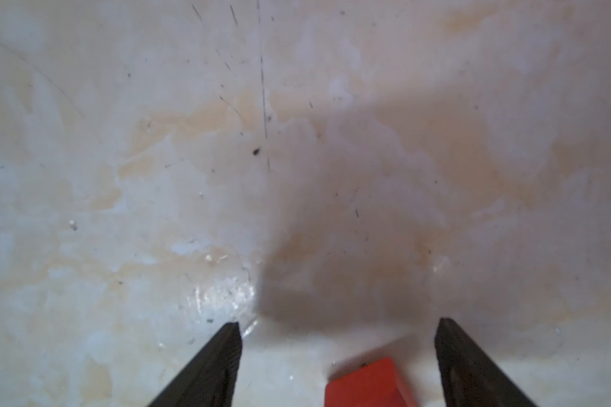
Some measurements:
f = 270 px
To land the fingertips on the small red block at pixel column 371, row 397, translate the gripper 14 millimeters to the right, 22 millimeters down and 5 millimeters back.
